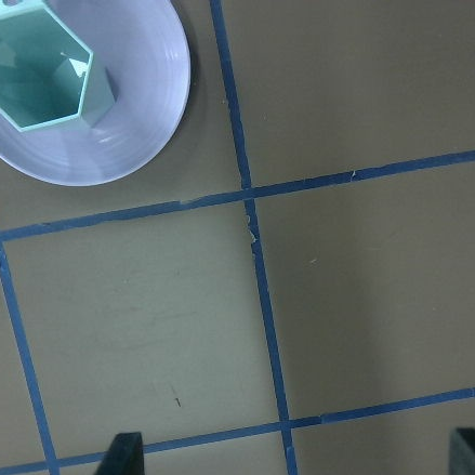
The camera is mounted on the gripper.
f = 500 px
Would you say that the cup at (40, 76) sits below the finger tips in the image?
No.

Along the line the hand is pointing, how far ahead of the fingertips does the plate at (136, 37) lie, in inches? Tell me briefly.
About 12.1 inches, forward only.

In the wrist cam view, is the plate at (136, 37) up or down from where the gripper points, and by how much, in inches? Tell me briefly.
Moving 8.7 inches up aligns it.

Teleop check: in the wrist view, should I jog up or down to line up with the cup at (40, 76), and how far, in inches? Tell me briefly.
It's 7.3 inches up.

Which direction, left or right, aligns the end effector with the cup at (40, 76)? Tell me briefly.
The cup at (40, 76)? left.

